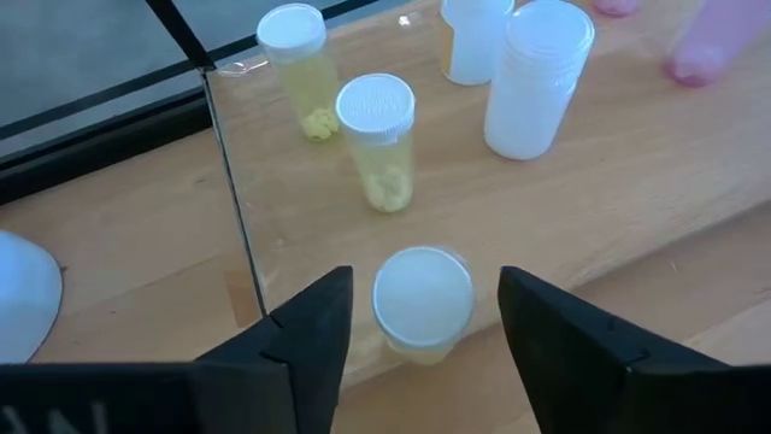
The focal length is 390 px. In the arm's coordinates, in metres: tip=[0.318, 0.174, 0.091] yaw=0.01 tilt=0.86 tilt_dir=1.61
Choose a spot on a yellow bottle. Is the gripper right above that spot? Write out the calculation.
Yellow bottle: pixel (422, 303)
Spot straight below the gripper: (424, 288)
Error right in the picture ≈ -0.001 m
Error up in the picture ≈ -0.006 m
Picture right, in the arm's axes = (cos(yaw), sin(yaw)) = (cos(0.01), sin(0.01)) = (1.000, 0.010)
Picture up, in the arm's axes = (-sin(yaw), cos(yaw)) = (-0.010, 1.000)
Move = error right × picture right + error up × picture up = -0.001 × (1.000, 0.010) + (-0.006) × (-0.010, 1.000) = (-0.001, -0.006) m
Goal = tip + move = (0.318, 0.174) + (-0.001, -0.006) = (0.317, 0.168) m
Distance to move = √((-0.001)² + (-0.006)²) = 0.006 m
Lined up (within 0.02 m)? 0.006 < 0.02, so yes
